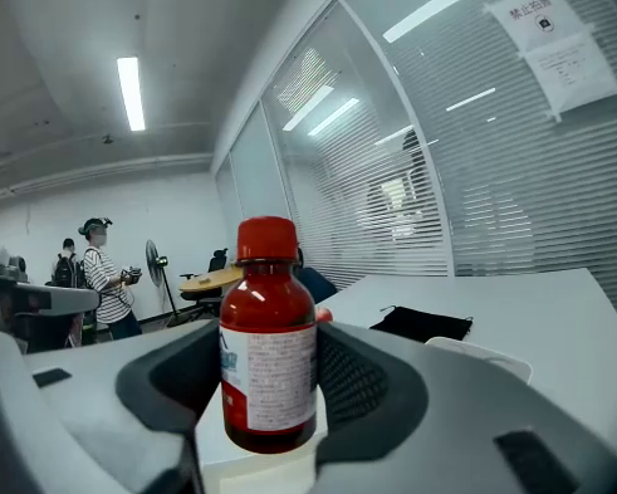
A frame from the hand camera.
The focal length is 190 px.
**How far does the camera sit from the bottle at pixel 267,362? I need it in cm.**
7.3

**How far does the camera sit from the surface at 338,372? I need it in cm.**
8.0

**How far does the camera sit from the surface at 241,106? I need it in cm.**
161.9

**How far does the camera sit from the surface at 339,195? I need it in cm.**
110.3

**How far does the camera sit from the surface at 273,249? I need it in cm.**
8.5

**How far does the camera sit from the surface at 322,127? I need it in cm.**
103.9

